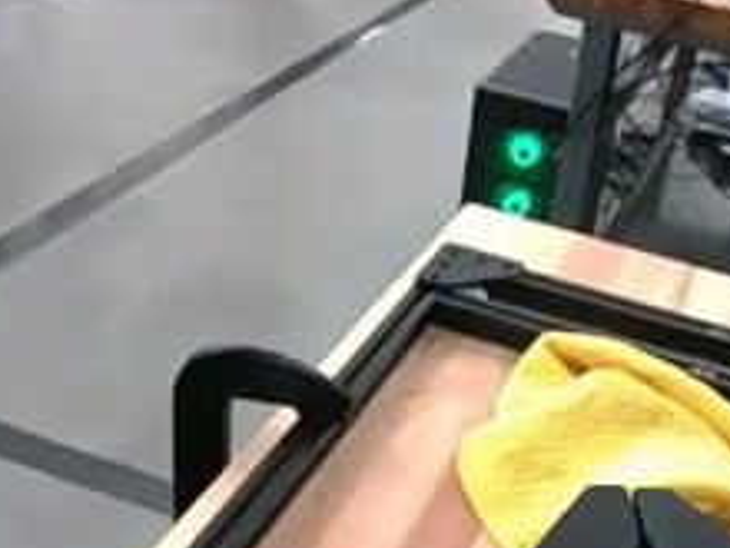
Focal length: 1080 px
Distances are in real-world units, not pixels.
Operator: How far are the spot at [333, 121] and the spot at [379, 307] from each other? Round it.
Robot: Estimated: 248 cm.
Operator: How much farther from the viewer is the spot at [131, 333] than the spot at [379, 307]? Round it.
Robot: Roughly 148 cm farther from the camera.
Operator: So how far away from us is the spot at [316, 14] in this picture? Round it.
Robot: It's roughly 394 cm from the lens.
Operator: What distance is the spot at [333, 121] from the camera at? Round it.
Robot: About 315 cm.
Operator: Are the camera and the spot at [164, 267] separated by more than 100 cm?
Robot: yep
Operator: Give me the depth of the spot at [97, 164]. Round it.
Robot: It's about 281 cm away.
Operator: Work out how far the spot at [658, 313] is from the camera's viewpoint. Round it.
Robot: Depth: 72 cm.
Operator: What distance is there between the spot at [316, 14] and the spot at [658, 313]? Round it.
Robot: It's about 337 cm.
